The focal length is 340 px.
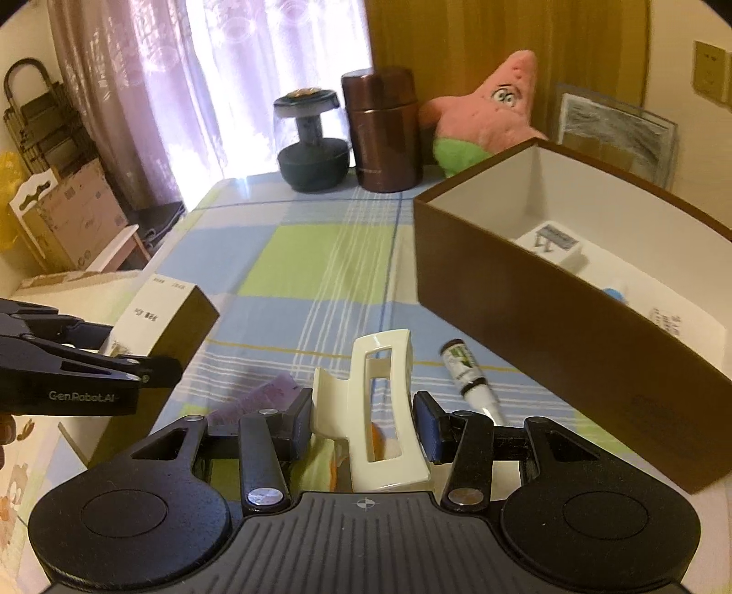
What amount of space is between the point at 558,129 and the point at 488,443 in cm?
57.2

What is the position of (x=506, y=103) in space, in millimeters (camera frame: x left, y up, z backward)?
(-211, 314, -404)

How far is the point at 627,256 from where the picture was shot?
338 mm

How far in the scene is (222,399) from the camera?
0.293 meters

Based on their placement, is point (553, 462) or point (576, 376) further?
point (576, 376)

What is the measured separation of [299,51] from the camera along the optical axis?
1075mm

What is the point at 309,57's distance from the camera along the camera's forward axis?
1099 millimetres

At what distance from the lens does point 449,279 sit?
283 millimetres

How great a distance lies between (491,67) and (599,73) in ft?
0.676

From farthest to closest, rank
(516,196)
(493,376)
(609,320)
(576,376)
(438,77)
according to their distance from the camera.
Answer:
(438,77) → (516,196) → (493,376) → (576,376) → (609,320)

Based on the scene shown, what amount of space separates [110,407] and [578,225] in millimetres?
500

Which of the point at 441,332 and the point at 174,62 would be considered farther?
the point at 174,62

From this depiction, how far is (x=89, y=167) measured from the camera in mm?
1097

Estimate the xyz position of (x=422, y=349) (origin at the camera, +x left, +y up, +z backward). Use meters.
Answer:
(-0.054, -0.031, -0.307)

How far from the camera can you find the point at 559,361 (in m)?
0.228

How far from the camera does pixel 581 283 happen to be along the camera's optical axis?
0.177 m

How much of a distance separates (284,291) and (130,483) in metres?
0.340

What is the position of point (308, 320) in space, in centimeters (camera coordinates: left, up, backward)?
(5.7, -0.5, -35.0)

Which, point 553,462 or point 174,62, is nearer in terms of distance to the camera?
point 553,462

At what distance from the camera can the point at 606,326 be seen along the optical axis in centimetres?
17.5

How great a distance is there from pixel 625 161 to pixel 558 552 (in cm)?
59.2

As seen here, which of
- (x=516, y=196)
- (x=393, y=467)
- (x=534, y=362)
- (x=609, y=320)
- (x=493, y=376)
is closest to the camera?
(x=393, y=467)

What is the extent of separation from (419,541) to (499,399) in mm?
241
